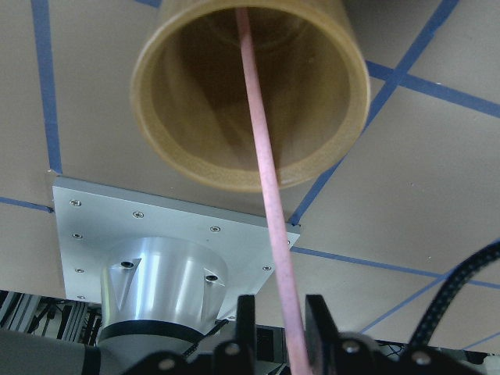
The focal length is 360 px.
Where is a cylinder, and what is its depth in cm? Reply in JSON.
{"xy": [188, 94], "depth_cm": 16.6}
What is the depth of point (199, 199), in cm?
36.1
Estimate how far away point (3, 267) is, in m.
0.467
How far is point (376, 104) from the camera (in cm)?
27.4
